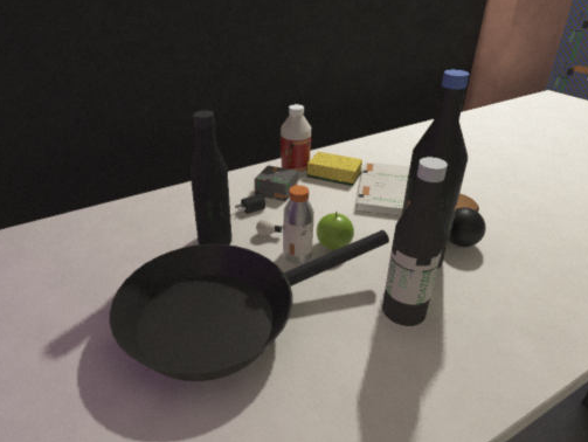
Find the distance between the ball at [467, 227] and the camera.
72.9 cm
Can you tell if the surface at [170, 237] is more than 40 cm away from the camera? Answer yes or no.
yes
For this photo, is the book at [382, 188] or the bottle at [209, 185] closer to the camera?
the bottle
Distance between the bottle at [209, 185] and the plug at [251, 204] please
16.5 cm
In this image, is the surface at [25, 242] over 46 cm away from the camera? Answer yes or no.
yes
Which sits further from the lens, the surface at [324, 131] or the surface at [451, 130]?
the surface at [324, 131]
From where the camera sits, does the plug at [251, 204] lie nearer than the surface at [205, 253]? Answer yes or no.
no
